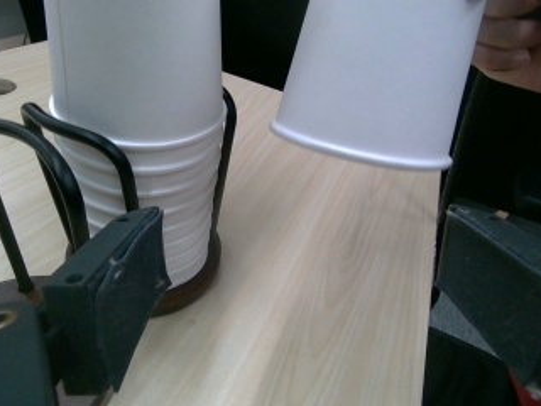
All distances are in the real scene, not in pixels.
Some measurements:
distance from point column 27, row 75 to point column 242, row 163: 30.8 centimeters
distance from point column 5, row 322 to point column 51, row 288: 0.8 centimeters
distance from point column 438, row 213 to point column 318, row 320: 21.0 centimeters
